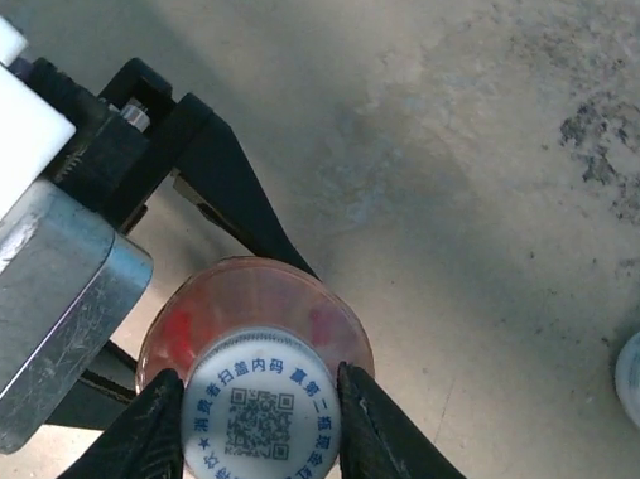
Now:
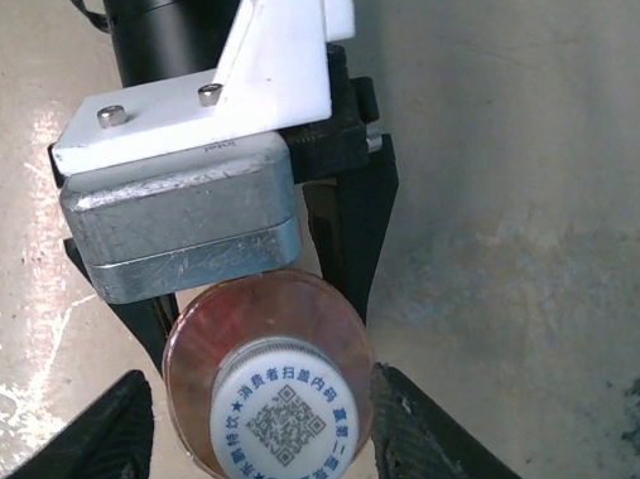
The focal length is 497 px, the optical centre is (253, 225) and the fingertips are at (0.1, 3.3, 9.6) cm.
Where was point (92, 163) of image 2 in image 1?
out of view
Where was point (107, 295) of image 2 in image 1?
[5, 448]
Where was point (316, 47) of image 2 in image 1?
[1, 77]
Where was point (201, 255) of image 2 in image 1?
[57, 344]
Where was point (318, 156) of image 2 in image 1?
[98, 172]
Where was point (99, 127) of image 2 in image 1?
out of view
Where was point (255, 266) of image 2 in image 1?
[117, 312]
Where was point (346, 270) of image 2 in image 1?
[250, 233]
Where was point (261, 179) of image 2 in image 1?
[47, 237]
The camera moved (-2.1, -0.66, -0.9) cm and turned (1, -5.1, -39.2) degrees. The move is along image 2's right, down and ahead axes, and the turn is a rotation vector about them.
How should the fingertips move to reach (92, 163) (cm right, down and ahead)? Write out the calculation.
Match in image 1: out of view, so can't triangulate
Estimated depth ≈ 9.1 cm
Right of the camera = (x - centre x) × depth / focal length = (92 - 253) × 9.1 / 497 = -2.9 cm
Down from the camera = (y - centre y) × depth / focal length = (163 - 225) × 9.1 / 497 = -1.1 cm
Offset = (right, down, depth) - fingertips = (-2.9, -1.1, 9.1) - (0.1, 3.3, 9.6) = (-3.0, -4.4, -0.5) cm
Between the fingers? no
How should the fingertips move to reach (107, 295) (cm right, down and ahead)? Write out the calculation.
Match in image 1: (5, 448)
Lens distortion: small
Without the rotation = (5, 448) rotated by (-1, 5.1, 39.2) degrees = (-28, 262)
Disparity in x = -28 - 107 = -135 px
Pixels from centre = -28 - 253 = -281 px
Depth = (focal length × move right - pixels from centre × move ahead) / disparity = (497 × (-2.1) - (-281) × (-0.9)) / (-135) = (-1043.7 - 252.9) / (-135) = -1296.6 / (-135) = 9.6 cm
Right of the camera = (x - centre x) × depth / focal length = (107 - 253) × 9.6 / 497 = -2.8 cm
Down from the camera = (y - centre y) × depth / focal length = (295 - 225) × 9.6 / 497 = 1.4 cm
Offset = (right, down, depth) - fingertips = (-2.8, 1.4, 9.6) - (0.1, 3.3, 9.6) = (-2.9, -1.9, 0.0) cm
Between the fingers? maybe
